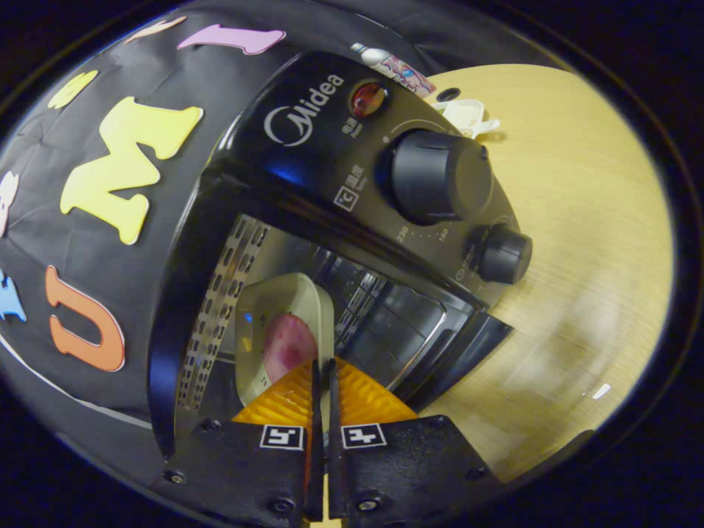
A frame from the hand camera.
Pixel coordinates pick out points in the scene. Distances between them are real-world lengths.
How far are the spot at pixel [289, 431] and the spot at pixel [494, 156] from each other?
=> 30.4 centimeters
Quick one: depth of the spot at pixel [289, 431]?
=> 5.8 centimeters
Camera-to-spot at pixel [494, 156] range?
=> 20.0 centimeters
